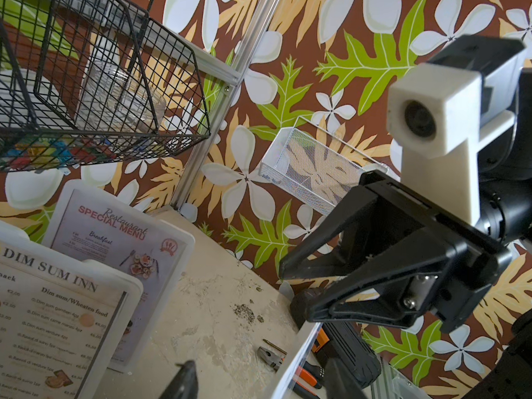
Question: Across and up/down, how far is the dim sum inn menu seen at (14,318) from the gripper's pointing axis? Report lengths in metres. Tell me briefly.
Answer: Shift 0.230 m left and 0.091 m down.

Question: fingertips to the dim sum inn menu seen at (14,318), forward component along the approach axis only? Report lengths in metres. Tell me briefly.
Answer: 0.116 m from the fingertips.

